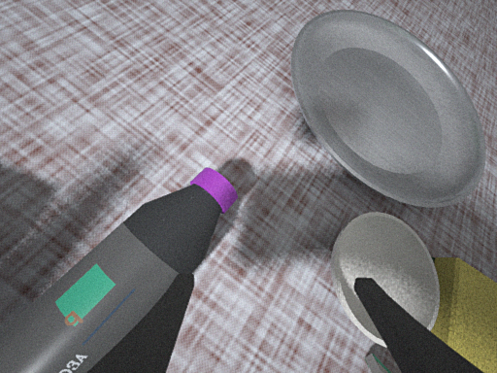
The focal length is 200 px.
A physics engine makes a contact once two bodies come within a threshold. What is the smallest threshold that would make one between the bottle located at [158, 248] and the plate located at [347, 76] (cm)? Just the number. 9.3
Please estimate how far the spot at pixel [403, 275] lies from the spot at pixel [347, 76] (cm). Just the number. 21.3
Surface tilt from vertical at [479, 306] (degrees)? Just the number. 90
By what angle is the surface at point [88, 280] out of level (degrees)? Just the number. 23
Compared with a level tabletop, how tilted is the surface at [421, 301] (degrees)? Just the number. 62
